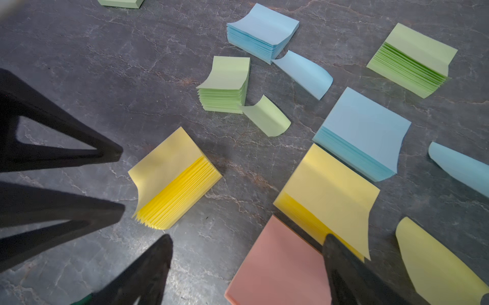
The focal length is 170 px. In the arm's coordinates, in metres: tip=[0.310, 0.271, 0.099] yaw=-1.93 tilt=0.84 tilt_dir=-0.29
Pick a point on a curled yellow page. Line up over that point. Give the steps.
Curled yellow page: pixel (445, 282)
Where the gripper would land: (252, 233)
Gap right in the image ≈ 0.170 m
Gap up in the image ≈ -0.034 m
Image right, in the arm's axes = (cos(yaw), sin(yaw)) = (cos(-1.93), sin(-1.93)) = (-0.352, -0.936)
Image up, in the arm's axes = (-sin(yaw), cos(yaw)) = (0.936, -0.352)
Move = gap right * image right + gap up * image up = 0.170 * (-0.352, -0.936) + (-0.034) * (0.936, -0.352) = (-0.092, -0.147) m
New position = tip + move = (0.310, 0.271) + (-0.092, -0.147) = (0.218, 0.124) m
Length of the move = sqrt((-0.092)^2 + (-0.147)^2) = 0.173 m
Lined up already (within 0.02 m)? 0.173 >= 0.02, so no
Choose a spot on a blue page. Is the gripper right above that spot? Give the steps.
Blue page: pixel (313, 77)
Where the gripper would land: (252, 233)
Gap right in the image ≈ 0.079 m
Gap up in the image ≈ 0.173 m
Image right, in the arm's axes = (cos(yaw), sin(yaw)) = (cos(-1.93), sin(-1.93)) = (-0.352, -0.936)
Image up, in the arm's axes = (-sin(yaw), cos(yaw)) = (0.936, -0.352)
Move = gap right * image right + gap up * image up = 0.079 * (-0.352, -0.936) + 0.173 * (0.936, -0.352) = (0.134, -0.135) m
New position = tip + move = (0.310, 0.271) + (0.134, -0.135) = (0.444, 0.136) m
Length of the move = sqrt(0.134^2 + (-0.135)^2) = 0.190 m
Lined up (within 0.02 m)? 0.190 >= 0.02, so no
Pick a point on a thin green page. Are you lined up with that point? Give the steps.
Thin green page: pixel (263, 113)
Where the gripper would land: (252, 233)
Gap right in the image ≈ 0.015 m
Gap up in the image ≈ 0.128 m
Image right, in the arm's axes = (cos(yaw), sin(yaw)) = (cos(-1.93), sin(-1.93)) = (-0.352, -0.936)
Image up, in the arm's axes = (-sin(yaw), cos(yaw)) = (0.936, -0.352)
Move = gap right * image right + gap up * image up = 0.015 * (-0.352, -0.936) + 0.128 * (0.936, -0.352) = (0.115, -0.059) m
New position = tip + move = (0.310, 0.271) + (0.115, -0.059) = (0.425, 0.212) m
Length of the move = sqrt(0.115^2 + (-0.059)^2) = 0.129 m
Lined up (within 0.02 m)? 0.129 >= 0.02, so no
